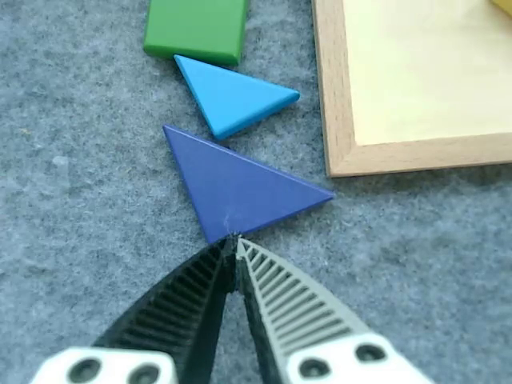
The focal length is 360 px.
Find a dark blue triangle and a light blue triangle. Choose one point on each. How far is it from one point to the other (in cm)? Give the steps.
Dark blue triangle: pixel (236, 188), depth ≈ 12.4 cm
Light blue triangle: pixel (233, 99), depth ≈ 12.7 cm
Offset across the image ≈ 3.1 cm
Depth offset = 12.7 - 12.4 = 0.3 cm
Total distance = sqrt(offset across the image^2 + depth offset^2) = sqrt(3.1^2 + 0.3^2) = 3.1 cm
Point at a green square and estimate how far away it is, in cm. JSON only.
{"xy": [196, 27], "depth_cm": 12.9}
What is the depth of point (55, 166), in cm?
13.8
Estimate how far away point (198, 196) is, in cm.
12.5
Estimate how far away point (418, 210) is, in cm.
12.8
